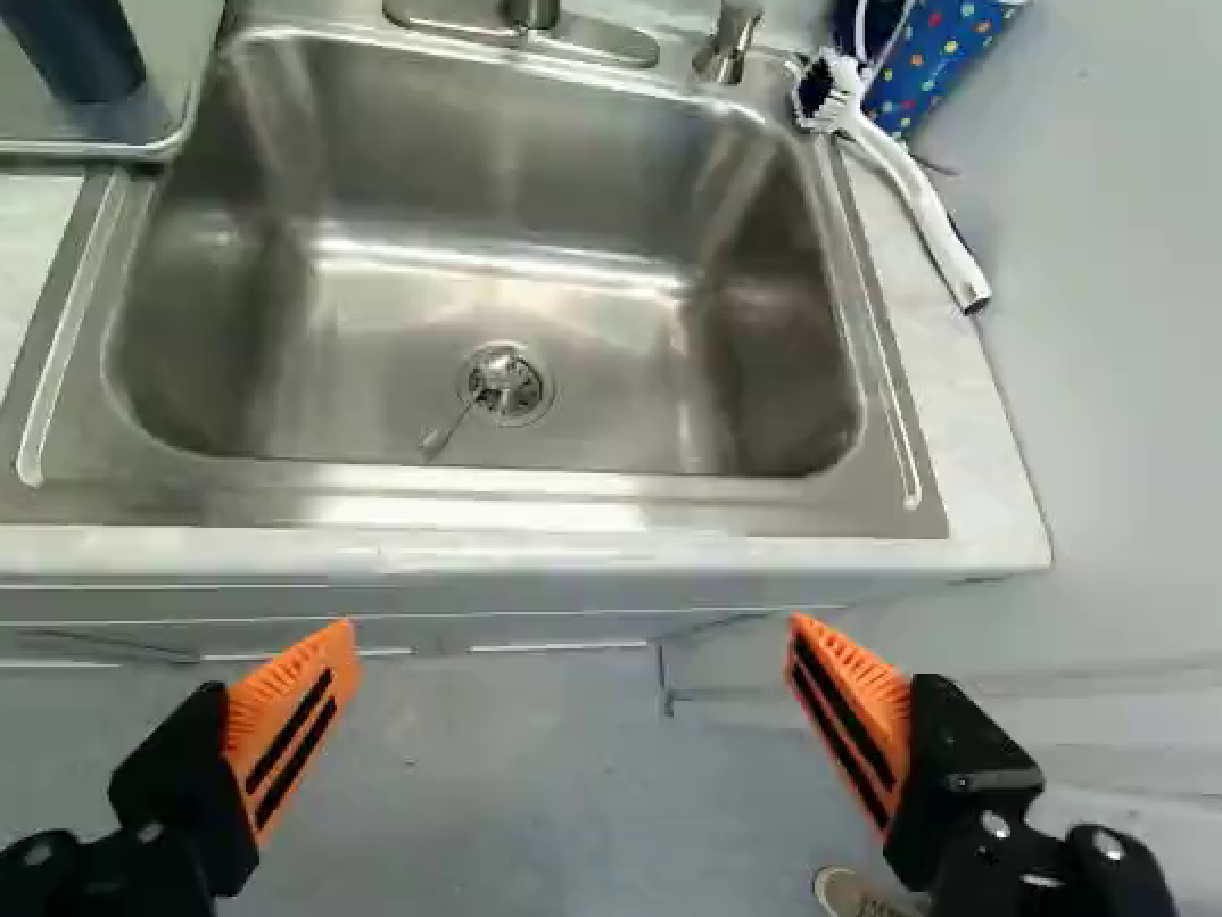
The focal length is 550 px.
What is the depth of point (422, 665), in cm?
111.8
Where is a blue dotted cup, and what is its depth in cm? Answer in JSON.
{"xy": [950, 30], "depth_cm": 45.0}
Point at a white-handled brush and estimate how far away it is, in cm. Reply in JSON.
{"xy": [920, 212], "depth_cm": 50.5}
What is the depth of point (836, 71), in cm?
49.6
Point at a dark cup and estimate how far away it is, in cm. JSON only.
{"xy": [53, 17], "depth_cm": 33.2}
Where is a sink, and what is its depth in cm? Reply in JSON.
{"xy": [501, 230], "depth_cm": 63.9}
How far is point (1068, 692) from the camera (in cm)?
41.6
